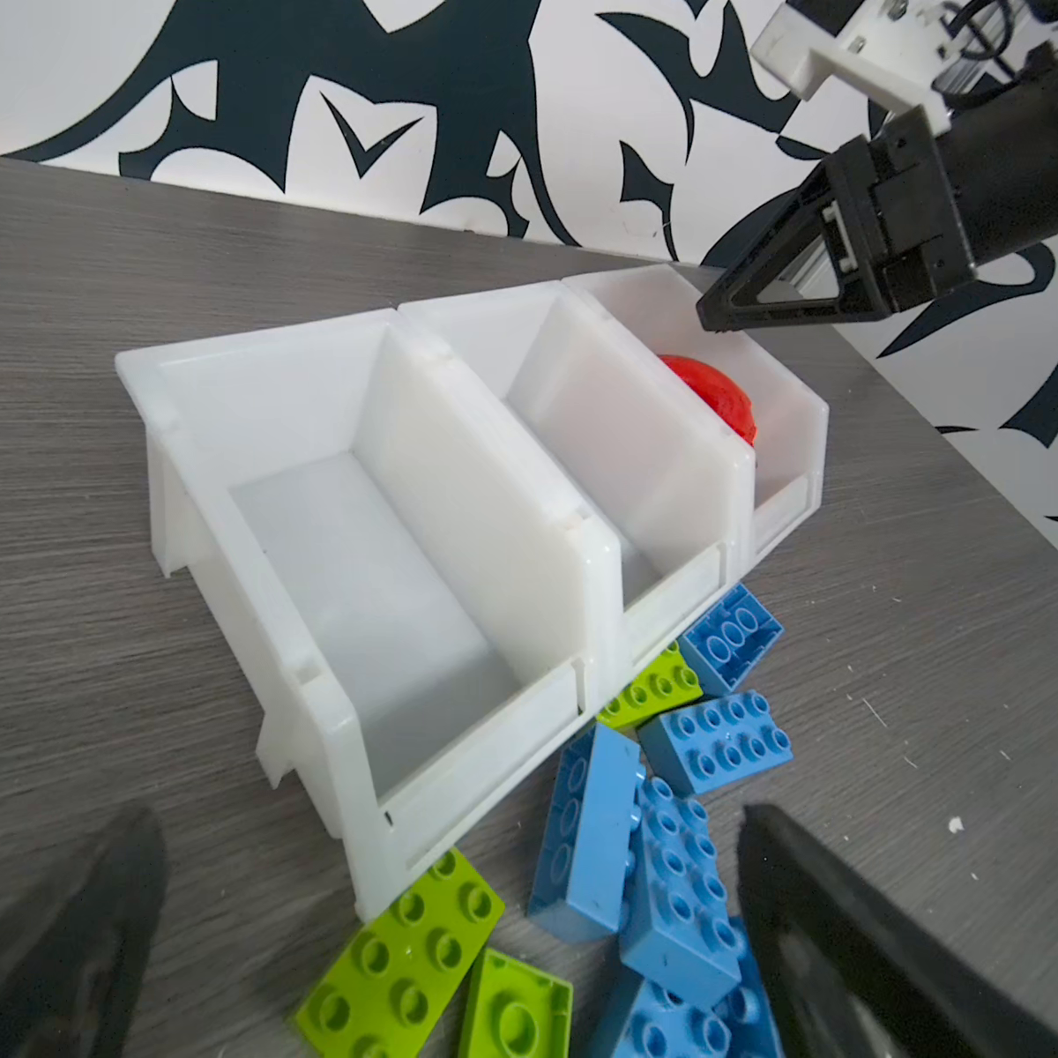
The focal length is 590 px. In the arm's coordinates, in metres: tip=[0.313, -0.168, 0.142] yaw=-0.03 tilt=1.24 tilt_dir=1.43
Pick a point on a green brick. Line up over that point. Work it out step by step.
Green brick: pixel (519, 1001)
Where the gripper would land: (305, 973)
Error right in the image ≈ 0.067 m
Error up in the image ≈ -0.006 m
Image right, in the arm's axes = (cos(yaw), sin(yaw)) = (cos(-0.03), sin(-0.03)) = (1.000, -0.030)
Image up, in the arm's axes = (-sin(yaw), cos(yaw)) = (0.030, 1.000)
Move = error right × image right + error up × image up = 0.067 × (1.000, -0.030) + (-0.006) × (0.030, 1.000) = (0.067, -0.008) m
New position = tip + move = (0.313, -0.168) + (0.067, -0.008) = (0.380, -0.176) m
Distance to move = √(0.067² + (-0.008)²) = 0.067 m
Already lined up (within 0.02 m)? 0.067 ≥ 0.02, so no
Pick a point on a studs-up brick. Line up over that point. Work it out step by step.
Studs-up brick: pixel (372, 1008)
Where the gripper would land: (305, 973)
Error right in the image ≈ 0.017 m
Error up in the image ≈ -0.009 m
Image right, in the arm's axes = (cos(yaw), sin(yaw)) = (cos(-0.03), sin(-0.03)) = (1.000, -0.030)
Image up, in the arm's axes = (-sin(yaw), cos(yaw)) = (0.030, 1.000)
Move = error right × image right + error up × image up = 0.017 × (1.000, -0.030) + (-0.009) × (0.030, 1.000) = (0.017, -0.010) m
New position = tip + move = (0.313, -0.168) + (0.017, -0.010) = (0.330, -0.178) m
Distance to move = √(0.017² + (-0.010)²) = 0.01972 m
Already lined up (within 0.02 m)? 0.01972 < 0.02, so yes
